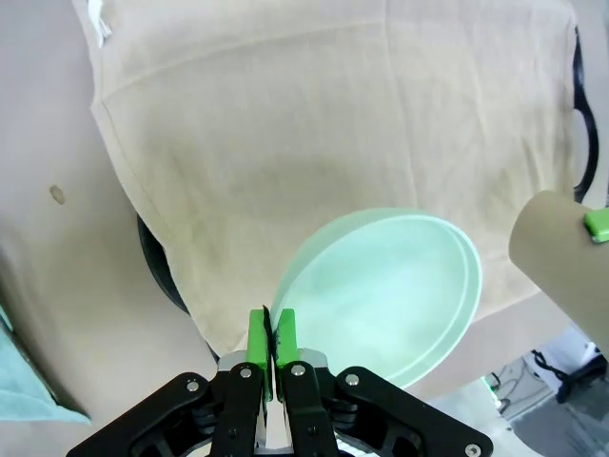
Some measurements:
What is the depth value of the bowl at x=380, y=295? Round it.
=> 18 cm
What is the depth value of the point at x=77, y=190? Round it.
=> 22 cm
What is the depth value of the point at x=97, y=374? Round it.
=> 28 cm
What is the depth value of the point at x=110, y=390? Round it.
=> 29 cm
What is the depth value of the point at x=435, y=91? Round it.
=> 23 cm
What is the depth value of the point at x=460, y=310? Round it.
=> 18 cm
